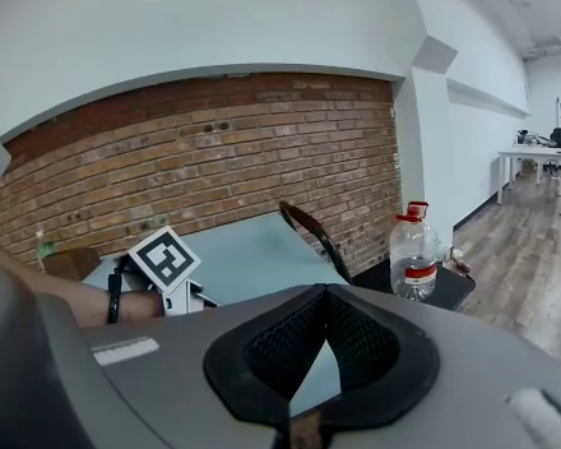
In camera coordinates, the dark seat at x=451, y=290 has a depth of 78.6 cm.
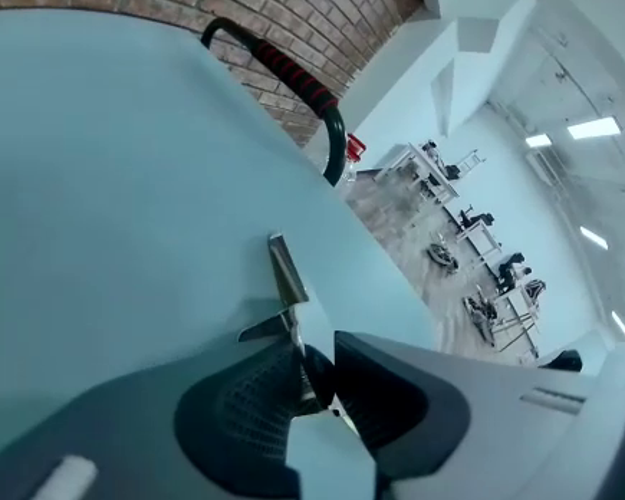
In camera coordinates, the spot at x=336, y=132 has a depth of 26.2 cm.
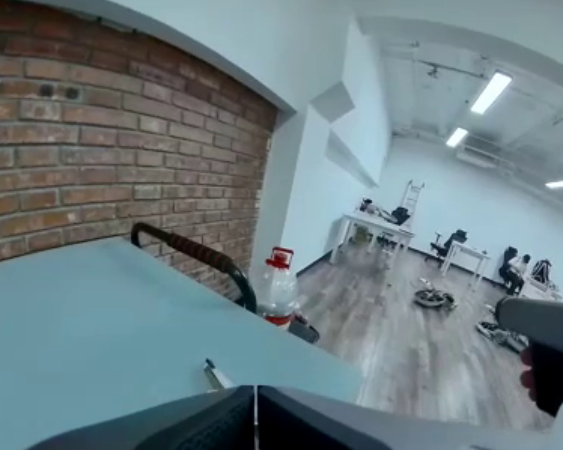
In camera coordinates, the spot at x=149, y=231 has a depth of 56.7 cm.
